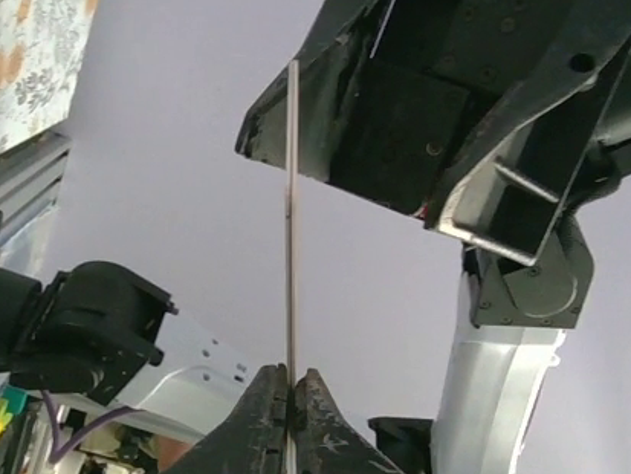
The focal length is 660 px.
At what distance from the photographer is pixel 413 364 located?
83.1 centimetres

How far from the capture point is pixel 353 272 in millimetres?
782

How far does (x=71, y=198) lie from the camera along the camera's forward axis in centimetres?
74.1

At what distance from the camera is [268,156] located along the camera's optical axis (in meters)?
0.20

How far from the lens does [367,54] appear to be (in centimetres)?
24.8

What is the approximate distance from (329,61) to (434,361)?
2.183 feet

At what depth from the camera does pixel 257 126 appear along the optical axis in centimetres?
19.0

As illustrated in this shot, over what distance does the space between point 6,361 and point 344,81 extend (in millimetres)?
302

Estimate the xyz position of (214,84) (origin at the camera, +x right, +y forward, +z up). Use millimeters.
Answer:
(-106, 701, 158)

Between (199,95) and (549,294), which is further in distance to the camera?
(199,95)

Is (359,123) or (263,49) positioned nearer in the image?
(359,123)

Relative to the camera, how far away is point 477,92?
0.24 meters

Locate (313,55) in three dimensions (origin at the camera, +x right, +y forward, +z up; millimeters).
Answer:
(-1, 208, 56)

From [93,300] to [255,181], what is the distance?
350 mm

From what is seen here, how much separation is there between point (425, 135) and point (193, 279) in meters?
0.58

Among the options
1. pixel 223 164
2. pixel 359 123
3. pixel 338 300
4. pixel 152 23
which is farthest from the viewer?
pixel 338 300

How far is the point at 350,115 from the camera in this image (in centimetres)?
25.3

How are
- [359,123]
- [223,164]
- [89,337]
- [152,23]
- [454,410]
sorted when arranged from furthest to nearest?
[223,164]
[152,23]
[454,410]
[89,337]
[359,123]

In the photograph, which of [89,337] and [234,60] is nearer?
[89,337]

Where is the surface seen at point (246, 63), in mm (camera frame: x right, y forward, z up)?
(-72, 695, 178)

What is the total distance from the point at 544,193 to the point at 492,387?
0.714ft

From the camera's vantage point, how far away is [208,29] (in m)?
0.68

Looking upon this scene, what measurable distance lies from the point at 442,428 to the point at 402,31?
0.953ft
